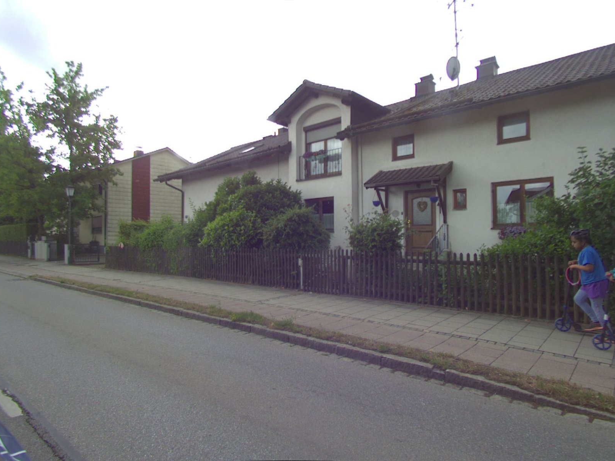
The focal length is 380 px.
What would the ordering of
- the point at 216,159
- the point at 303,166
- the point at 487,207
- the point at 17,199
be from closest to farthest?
the point at 487,207, the point at 303,166, the point at 216,159, the point at 17,199

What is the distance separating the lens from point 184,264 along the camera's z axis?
42.4 ft

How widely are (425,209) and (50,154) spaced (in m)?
23.5

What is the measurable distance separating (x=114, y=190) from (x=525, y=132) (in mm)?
27126

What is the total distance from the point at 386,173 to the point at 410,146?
1117 millimetres

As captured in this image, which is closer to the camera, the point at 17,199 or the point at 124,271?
the point at 124,271

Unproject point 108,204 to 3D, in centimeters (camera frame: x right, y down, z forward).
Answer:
(-1488, -188, 2806)

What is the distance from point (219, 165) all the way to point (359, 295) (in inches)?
393

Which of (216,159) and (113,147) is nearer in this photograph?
(216,159)

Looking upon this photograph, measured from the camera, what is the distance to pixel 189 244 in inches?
517

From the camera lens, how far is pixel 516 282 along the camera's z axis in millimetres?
6893

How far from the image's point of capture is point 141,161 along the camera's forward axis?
98.5ft

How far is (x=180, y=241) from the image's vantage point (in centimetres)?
1315

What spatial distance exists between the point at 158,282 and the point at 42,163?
21381 mm

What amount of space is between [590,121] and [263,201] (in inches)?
357

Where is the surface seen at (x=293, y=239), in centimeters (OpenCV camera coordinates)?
(-37, 22, 1013)

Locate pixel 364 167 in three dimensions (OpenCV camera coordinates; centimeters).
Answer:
(198, -215, 1352)

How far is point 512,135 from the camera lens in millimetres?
10684

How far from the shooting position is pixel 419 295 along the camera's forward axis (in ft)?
24.7

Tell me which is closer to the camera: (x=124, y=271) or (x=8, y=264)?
(x=124, y=271)

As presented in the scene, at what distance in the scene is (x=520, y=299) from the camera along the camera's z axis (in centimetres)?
652

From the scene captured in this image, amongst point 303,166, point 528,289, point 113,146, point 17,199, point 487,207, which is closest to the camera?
point 528,289

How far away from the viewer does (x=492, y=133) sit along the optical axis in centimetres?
1085
